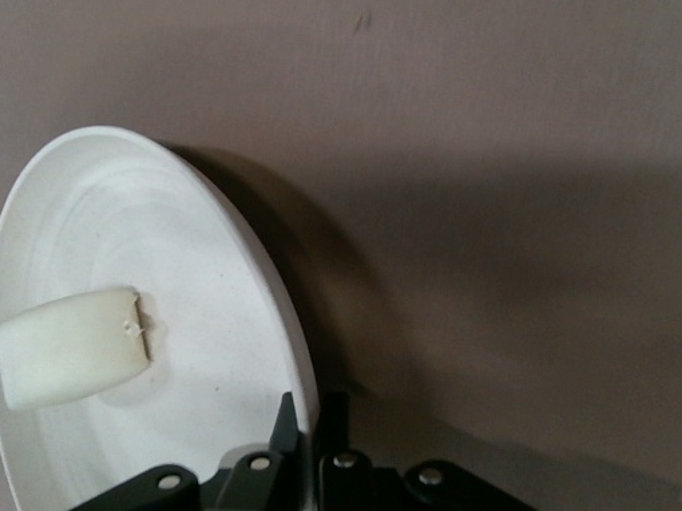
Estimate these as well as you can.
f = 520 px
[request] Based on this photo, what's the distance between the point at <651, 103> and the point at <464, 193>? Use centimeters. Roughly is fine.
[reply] Estimated: 5 centimeters.
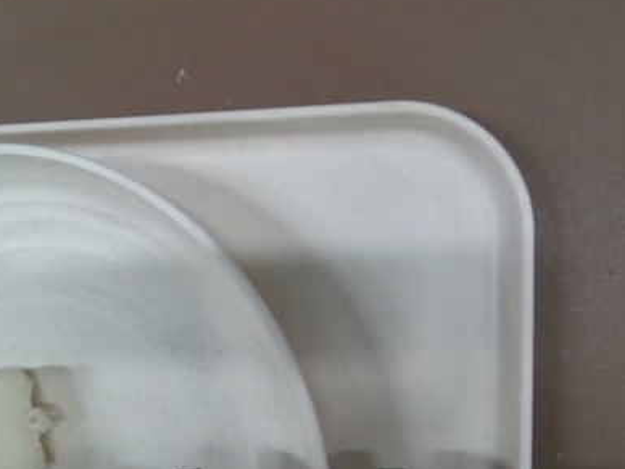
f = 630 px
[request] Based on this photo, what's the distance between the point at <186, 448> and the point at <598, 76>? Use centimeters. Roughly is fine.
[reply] Estimated: 15 centimeters.
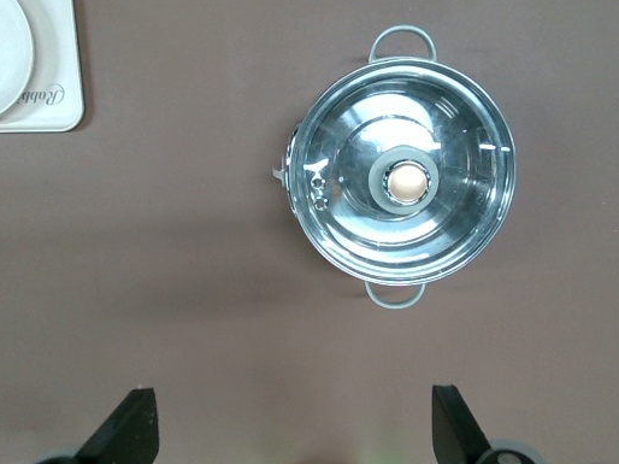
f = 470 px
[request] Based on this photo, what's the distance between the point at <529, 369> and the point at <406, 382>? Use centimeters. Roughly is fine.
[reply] Estimated: 18 centimeters.
